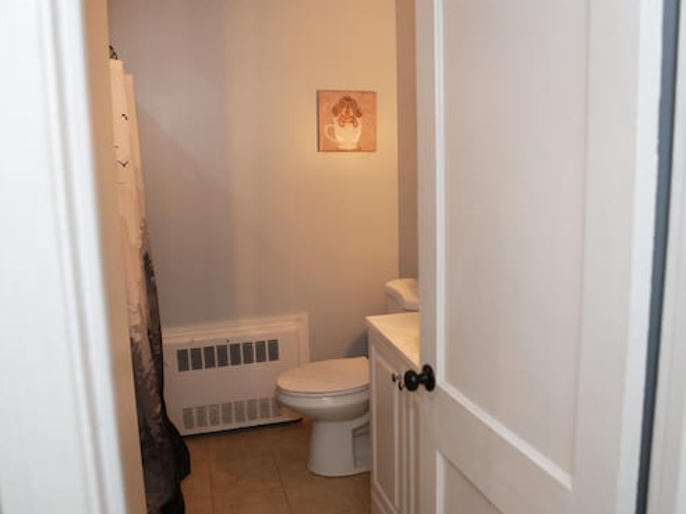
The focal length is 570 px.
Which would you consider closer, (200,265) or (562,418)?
(562,418)

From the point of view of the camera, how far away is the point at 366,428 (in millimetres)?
2688

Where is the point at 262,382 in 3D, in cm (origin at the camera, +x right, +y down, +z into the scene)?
(-43, 68, 313)

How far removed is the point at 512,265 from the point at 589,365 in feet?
0.85

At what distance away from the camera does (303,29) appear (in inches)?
116

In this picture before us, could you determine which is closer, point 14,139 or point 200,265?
point 14,139

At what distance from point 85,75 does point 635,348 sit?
0.74 m

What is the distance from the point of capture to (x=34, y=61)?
0.49 meters

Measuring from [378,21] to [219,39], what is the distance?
0.84 metres

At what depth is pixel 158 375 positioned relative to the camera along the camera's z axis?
7.96 feet

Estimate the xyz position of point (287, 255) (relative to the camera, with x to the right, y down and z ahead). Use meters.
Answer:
(-0.29, -0.01, 3.11)

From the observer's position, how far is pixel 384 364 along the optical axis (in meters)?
2.01

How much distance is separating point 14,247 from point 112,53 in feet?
7.08

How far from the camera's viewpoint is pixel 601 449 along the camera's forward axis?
83 cm

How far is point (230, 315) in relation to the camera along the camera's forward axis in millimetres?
3094

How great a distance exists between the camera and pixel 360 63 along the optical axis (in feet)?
9.95

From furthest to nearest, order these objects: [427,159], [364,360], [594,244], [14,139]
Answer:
[364,360]
[427,159]
[594,244]
[14,139]

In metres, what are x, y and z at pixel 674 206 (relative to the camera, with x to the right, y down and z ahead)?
(0.43, -0.07, 0.71)

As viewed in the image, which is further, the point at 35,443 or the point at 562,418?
the point at 562,418

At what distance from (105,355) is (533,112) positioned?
0.76 metres

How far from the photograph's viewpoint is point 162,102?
9.38 feet

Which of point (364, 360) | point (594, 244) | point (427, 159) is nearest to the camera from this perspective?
point (594, 244)

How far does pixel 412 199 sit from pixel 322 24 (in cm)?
103
